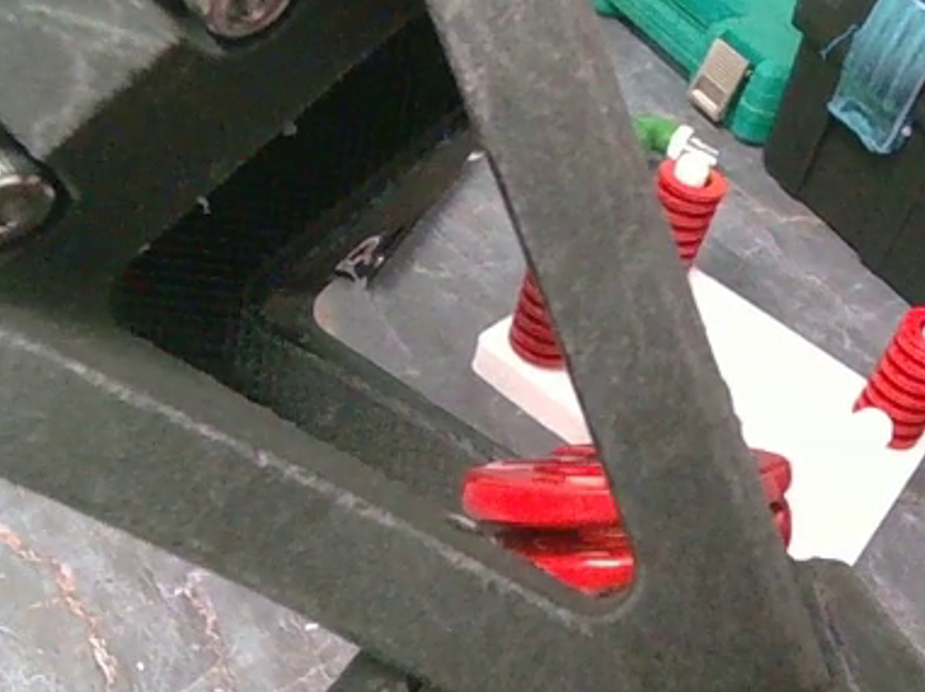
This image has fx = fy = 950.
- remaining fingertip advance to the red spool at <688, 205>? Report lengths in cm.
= 29
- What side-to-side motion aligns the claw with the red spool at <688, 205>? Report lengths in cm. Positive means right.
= 3
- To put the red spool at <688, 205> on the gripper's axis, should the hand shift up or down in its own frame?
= down
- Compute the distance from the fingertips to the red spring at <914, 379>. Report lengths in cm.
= 28
